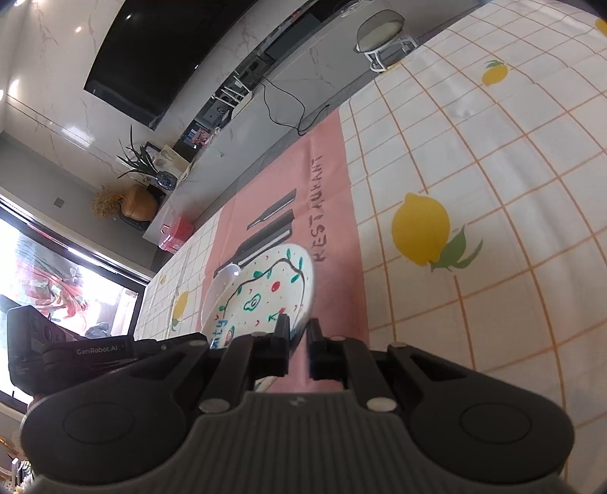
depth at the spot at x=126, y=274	98.5 inches
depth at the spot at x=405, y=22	38.5 inches
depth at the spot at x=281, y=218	13.8 inches
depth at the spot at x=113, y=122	65.0 inches
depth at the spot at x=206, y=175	73.5 inches
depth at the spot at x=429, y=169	8.3 inches
